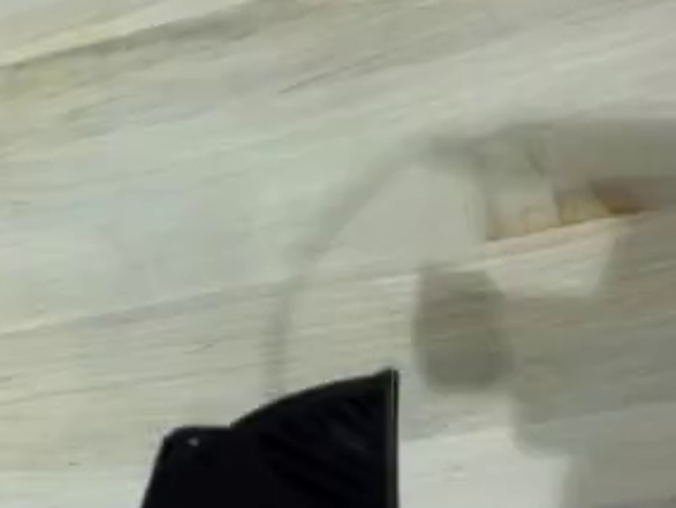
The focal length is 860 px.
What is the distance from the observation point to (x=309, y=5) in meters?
0.440

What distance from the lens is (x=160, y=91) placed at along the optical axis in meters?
0.461

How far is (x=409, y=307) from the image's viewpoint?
16.91 inches

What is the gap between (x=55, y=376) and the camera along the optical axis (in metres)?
0.480

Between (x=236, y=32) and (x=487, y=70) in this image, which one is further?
(x=236, y=32)

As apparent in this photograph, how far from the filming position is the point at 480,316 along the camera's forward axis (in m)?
0.420

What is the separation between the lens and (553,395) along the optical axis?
0.412 metres

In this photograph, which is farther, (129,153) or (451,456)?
(129,153)

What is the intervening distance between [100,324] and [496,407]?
8.48 inches

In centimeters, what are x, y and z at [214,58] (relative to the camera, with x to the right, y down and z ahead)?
(-6.1, -9.8, 45.4)

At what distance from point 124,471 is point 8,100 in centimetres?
20.7

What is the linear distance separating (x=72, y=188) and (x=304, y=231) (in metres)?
0.130

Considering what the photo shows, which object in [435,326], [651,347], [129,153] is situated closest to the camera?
[651,347]

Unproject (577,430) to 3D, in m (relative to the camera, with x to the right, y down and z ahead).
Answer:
(0.117, 0.086, 0.409)

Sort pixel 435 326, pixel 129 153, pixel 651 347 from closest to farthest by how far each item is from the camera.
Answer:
pixel 651 347 < pixel 435 326 < pixel 129 153

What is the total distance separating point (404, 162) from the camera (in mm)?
429

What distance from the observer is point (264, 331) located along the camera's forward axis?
1.473 ft

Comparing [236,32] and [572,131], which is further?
[236,32]

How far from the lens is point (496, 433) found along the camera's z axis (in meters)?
0.419

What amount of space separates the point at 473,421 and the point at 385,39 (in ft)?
0.631

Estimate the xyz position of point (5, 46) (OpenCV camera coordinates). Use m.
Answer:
(-0.174, -0.108, 0.483)

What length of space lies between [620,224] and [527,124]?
0.212ft

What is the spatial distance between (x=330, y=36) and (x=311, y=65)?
0.054ft
